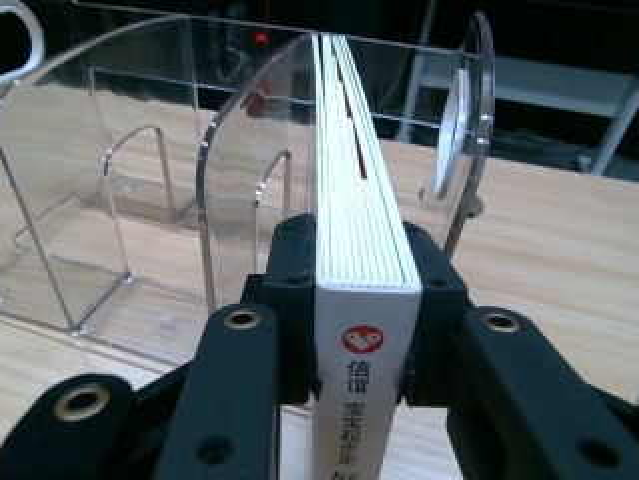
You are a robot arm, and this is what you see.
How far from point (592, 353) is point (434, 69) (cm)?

17.3 cm

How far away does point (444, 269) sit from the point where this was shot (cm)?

8.2 cm

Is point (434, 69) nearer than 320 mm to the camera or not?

yes

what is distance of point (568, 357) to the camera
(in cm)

23.2 cm

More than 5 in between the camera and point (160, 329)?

yes

